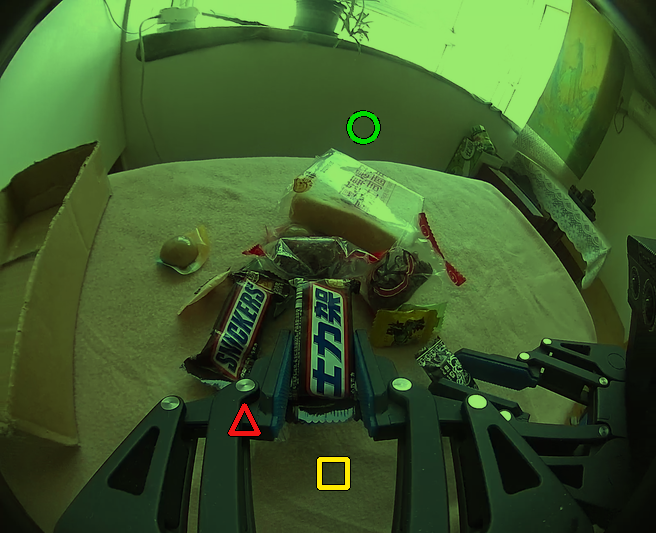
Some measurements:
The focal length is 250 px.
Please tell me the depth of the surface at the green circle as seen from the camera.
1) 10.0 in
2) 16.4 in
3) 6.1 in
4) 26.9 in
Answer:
4
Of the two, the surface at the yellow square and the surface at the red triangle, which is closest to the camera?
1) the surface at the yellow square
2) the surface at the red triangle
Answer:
2
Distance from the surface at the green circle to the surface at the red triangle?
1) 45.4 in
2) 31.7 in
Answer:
2
